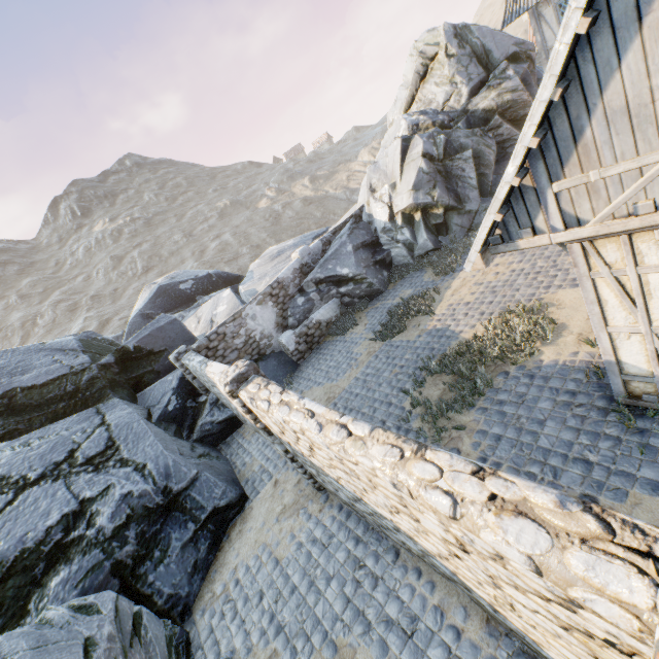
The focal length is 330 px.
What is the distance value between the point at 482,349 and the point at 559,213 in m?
4.09

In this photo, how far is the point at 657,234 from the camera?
11.1ft

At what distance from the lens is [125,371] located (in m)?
11.9

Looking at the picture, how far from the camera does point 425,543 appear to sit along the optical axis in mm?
3617

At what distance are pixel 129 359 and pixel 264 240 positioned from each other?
37828mm

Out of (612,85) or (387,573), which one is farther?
(387,573)

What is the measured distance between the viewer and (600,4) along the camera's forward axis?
2.56m

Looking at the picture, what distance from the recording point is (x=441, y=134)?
542 inches

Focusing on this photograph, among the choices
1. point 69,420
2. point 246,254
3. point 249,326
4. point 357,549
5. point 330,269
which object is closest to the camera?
point 357,549

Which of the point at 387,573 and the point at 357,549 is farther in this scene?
the point at 357,549

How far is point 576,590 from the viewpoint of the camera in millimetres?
1564

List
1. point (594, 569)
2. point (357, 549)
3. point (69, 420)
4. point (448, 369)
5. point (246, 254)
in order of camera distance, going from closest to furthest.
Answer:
point (594, 569) < point (357, 549) < point (448, 369) < point (69, 420) < point (246, 254)

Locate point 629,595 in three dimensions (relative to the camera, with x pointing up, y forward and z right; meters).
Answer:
(-1.14, 1.41, 1.29)

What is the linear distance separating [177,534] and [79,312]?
171 feet

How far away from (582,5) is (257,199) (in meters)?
71.0

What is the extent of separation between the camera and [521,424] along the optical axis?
5691 millimetres

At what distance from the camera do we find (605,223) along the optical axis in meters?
3.46

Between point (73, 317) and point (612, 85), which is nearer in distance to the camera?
point (612, 85)

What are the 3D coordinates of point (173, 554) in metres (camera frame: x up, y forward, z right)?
(-4.67, 6.84, -3.24)

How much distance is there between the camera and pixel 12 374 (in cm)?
1059

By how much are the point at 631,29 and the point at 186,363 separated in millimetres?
10930

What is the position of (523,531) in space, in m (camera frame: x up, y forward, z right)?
(-1.11, 1.81, 1.07)

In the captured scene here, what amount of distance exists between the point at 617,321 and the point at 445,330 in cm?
493
